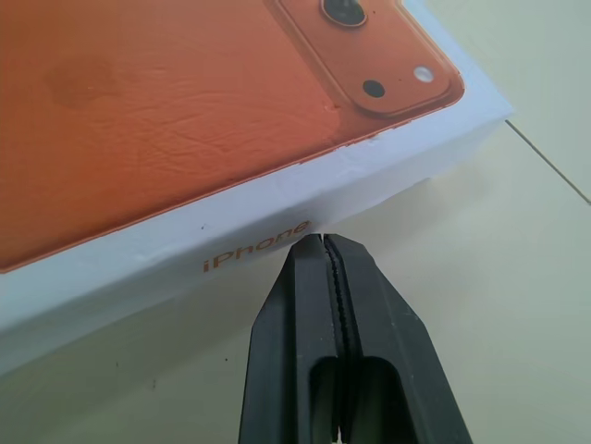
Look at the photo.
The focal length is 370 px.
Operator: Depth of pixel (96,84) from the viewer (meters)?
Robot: Around 0.09 m.
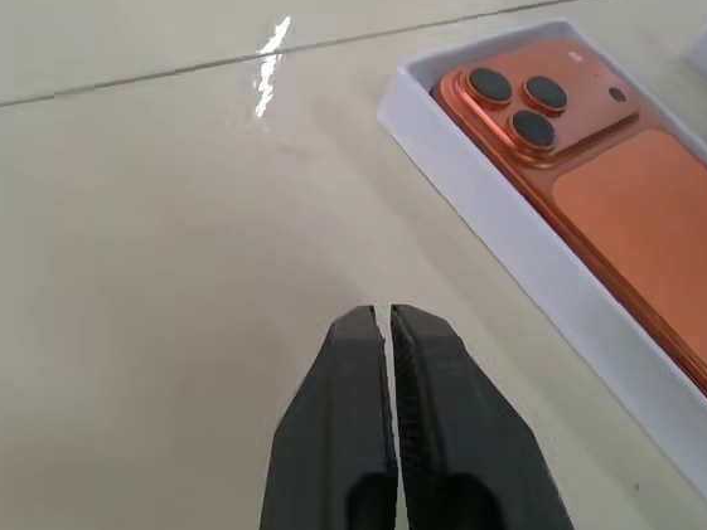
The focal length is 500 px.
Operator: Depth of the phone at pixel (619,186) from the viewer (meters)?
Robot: Around 0.15 m.
